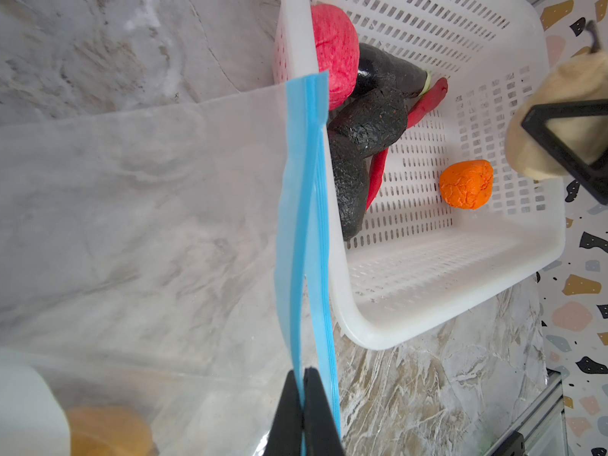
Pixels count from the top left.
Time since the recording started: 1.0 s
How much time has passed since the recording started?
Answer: 1.0 s
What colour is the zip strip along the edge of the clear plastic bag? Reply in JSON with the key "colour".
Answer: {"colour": "blue"}
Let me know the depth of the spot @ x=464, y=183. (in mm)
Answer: 324
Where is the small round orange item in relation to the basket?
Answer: The small round orange item is in the basket.
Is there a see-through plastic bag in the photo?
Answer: Yes, there is a see-through plastic bag in the photo.
